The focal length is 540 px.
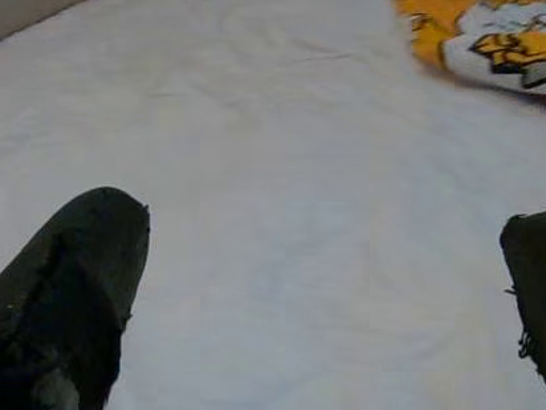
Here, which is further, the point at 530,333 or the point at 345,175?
the point at 345,175

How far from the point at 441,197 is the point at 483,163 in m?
0.061

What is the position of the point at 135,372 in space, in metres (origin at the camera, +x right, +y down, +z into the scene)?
(-0.077, 0.094, 0.308)

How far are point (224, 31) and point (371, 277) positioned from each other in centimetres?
62.7

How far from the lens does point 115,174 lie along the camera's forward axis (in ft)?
1.643

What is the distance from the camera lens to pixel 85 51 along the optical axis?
861 millimetres

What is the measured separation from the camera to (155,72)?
0.731 meters

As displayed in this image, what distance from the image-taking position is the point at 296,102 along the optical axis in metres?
0.592

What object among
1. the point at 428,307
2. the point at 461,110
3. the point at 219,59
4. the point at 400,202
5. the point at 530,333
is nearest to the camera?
the point at 530,333

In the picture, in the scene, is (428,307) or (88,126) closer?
(428,307)

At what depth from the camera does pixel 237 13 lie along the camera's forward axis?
0.944m

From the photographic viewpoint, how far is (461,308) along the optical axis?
0.314 m

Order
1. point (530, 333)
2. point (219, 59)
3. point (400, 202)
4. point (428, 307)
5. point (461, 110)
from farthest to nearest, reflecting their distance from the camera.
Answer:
point (219, 59) → point (461, 110) → point (400, 202) → point (428, 307) → point (530, 333)

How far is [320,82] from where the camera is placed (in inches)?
24.84

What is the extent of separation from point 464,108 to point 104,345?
51.1 centimetres

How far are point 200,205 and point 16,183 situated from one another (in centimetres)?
19.4

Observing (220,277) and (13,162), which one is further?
(13,162)

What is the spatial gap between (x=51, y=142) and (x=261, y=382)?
39.9 centimetres

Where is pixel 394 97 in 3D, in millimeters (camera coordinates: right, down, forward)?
(132, -116, 571)

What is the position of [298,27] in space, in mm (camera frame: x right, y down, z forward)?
(41, -282, 833)

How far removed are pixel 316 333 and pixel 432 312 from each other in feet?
0.228

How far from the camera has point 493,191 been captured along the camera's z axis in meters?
0.404

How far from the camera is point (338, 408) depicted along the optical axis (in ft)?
0.904
